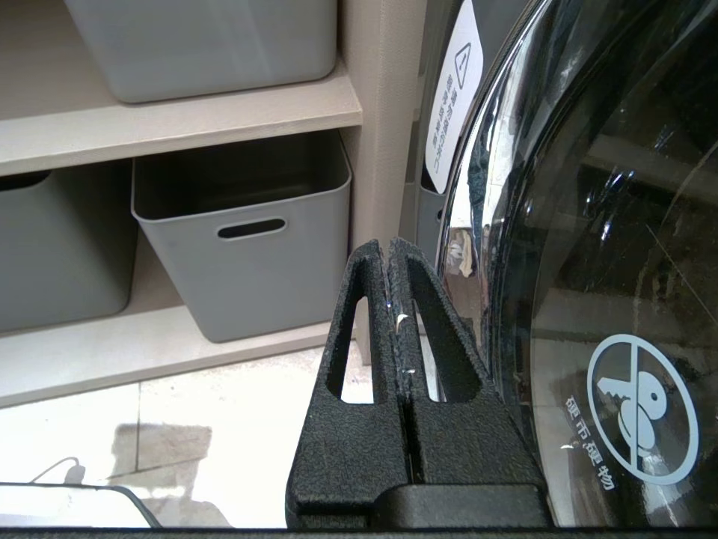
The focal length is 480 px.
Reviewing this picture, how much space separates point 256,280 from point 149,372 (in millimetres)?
258

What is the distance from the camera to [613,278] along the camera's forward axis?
0.611 feet

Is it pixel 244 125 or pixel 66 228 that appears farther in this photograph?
pixel 66 228

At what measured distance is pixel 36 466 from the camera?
679mm

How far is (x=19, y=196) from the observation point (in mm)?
566

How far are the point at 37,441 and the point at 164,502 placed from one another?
22.6 cm

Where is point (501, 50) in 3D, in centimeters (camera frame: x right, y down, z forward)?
(6.2, -9.5, 21.2)

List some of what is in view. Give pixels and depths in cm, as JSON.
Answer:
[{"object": "washing machine door", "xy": [651, 263], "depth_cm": 17.1}]

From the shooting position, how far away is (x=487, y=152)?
0.800ft

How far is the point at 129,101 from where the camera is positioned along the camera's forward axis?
0.475m

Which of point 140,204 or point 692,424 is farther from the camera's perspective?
point 140,204

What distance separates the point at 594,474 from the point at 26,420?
806mm

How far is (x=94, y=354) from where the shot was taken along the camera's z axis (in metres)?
0.752

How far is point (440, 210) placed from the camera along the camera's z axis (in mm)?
288

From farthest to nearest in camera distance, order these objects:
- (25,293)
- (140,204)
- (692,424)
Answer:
(25,293) > (140,204) > (692,424)

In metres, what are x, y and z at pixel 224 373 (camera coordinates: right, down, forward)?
(-0.221, 0.169, 0.781)

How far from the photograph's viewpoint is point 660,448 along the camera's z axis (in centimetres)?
16.9

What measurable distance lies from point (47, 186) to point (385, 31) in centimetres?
45.4
